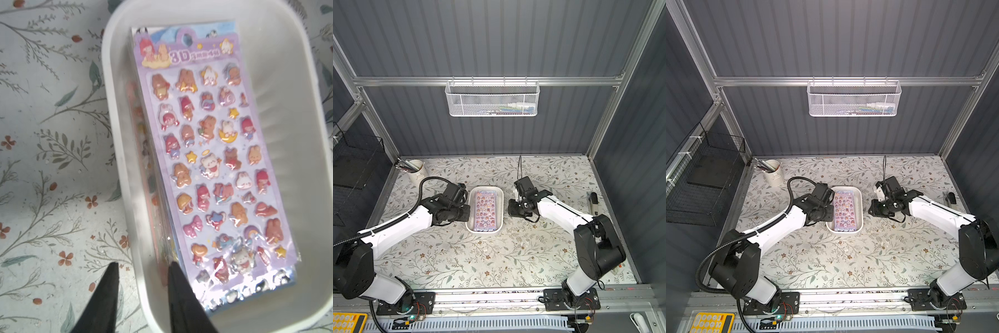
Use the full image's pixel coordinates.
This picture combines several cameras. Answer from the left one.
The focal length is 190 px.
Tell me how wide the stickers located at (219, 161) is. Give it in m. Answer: Somewhere near 0.095 m.
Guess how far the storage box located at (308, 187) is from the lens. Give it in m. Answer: Close to 0.156 m.
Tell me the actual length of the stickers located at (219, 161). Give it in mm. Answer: I'd put the stickers located at (219, 161) at 208 mm.
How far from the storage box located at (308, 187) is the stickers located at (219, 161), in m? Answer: That's roughly 0.081 m.
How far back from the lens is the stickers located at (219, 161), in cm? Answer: About 14.8 cm from the camera.
